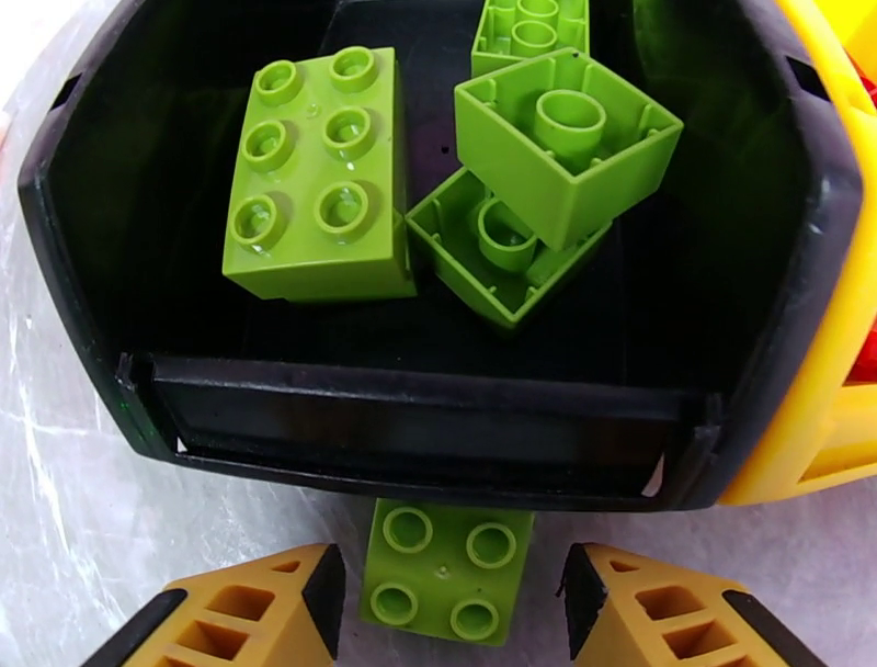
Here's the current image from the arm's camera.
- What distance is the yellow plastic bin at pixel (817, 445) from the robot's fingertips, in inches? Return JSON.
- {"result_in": 3.0}
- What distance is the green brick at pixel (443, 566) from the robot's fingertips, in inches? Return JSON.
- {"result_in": 0.4}
